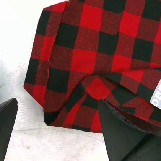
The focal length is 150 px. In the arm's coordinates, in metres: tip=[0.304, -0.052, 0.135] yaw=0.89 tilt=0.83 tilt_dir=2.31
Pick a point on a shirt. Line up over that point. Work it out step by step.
Shirt: pixel (94, 48)
Where the gripper would land: (50, 90)
Offset right in the image ≈ 0.076 m
Offset up in the image ≈ 0.073 m
Image right, in the arm's axes = (cos(yaw), sin(yaw)) = (cos(0.89), sin(0.89)) = (0.629, 0.777)
Image up, in the arm's axes = (-sin(yaw), cos(yaw)) = (-0.777, 0.629)
Move = offset right * image right + offset up * image up = 0.076 * (0.629, 0.777) + 0.073 * (-0.777, 0.629) = (-0.009, 0.105) m
Goal = tip + move = (0.304, -0.052) + (-0.009, 0.105) = (0.295, 0.053) m
Distance to move = sqrt((-0.009)^2 + 0.105^2) = 0.105 m
Lined up before the move (within 0.02 m)? 0.105 >= 0.02, so no
